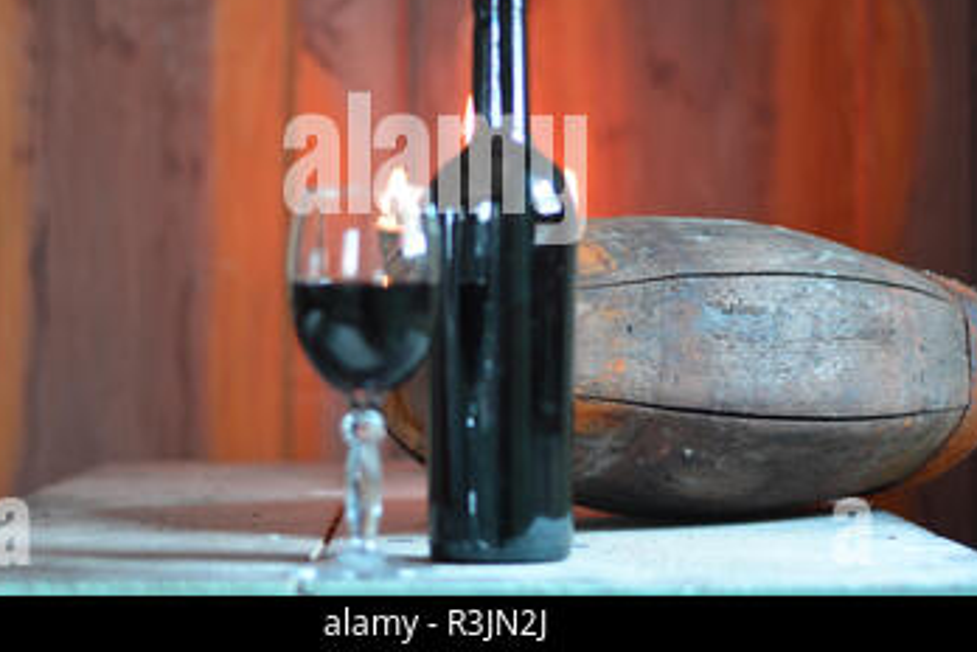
> Looking at this photo, what's the depth of the dark glass wine bottle located at [501, 324], in metres?
1.26
> Find the distance between the bottle neck and the camera. Measure in metres.
1.27
> depth of the glass stem
Measure in metres.
1.21
> Where along the depth axis is the wooden barrel, counting from the camera, in metres?
1.37
> Could you work out the distance between the wine glass located at [363, 330] and the bottle neck located at [501, 57], in metres?
0.17
> Camera distance of the wine glass, in metres?
1.21
